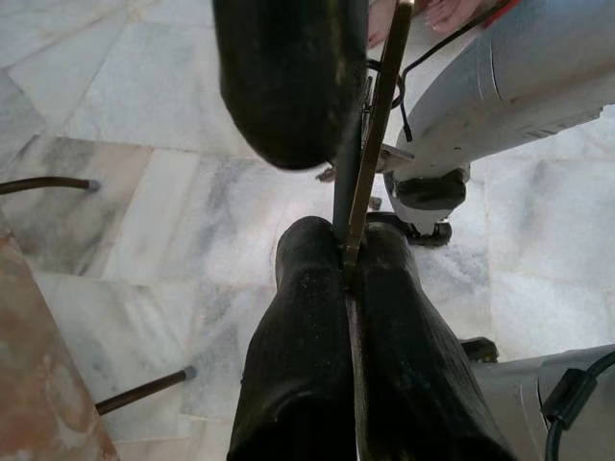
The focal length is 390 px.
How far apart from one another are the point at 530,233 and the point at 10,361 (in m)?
0.88

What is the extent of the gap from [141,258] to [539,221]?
0.82m

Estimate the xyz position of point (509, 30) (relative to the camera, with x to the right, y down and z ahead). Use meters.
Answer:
(0.130, -0.130, 0.253)

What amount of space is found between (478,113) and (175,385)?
0.73 m

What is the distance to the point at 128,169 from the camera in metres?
0.86

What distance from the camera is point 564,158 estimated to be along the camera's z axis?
0.81 metres

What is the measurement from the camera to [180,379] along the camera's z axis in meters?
0.72

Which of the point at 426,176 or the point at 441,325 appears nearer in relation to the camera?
the point at 441,325

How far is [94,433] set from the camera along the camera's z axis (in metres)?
0.52

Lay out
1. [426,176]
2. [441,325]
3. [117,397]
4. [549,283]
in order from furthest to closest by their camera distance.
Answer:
[549,283] > [117,397] > [426,176] > [441,325]

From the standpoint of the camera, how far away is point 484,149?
326 mm

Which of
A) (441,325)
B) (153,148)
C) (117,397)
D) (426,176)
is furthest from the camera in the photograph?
(153,148)

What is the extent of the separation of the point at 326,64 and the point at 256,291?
74.7 cm

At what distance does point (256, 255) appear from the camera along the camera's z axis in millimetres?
805

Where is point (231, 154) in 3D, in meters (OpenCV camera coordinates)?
(-0.175, -0.166, 0.853)

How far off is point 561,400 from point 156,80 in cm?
95.2

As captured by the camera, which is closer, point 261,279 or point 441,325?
point 441,325

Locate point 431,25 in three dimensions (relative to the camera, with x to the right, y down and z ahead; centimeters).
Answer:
(24.7, -41.8, 79.2)

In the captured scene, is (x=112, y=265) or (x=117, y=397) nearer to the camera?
(x=117, y=397)

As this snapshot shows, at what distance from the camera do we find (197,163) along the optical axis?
0.85 m

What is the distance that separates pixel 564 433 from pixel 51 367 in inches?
22.76

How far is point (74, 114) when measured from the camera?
2.933 ft

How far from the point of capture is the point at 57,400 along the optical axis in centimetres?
49.7
